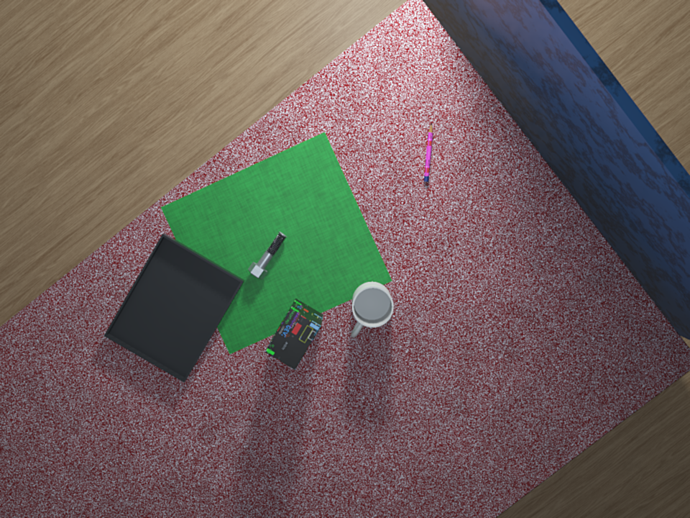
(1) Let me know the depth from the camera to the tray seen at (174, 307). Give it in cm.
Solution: 191 cm
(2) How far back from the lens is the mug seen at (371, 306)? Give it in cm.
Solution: 191 cm
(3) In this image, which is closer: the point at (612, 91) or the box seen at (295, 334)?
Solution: the point at (612, 91)
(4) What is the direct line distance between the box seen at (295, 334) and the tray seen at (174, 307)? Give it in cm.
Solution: 30 cm
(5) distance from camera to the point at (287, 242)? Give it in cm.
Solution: 190 cm
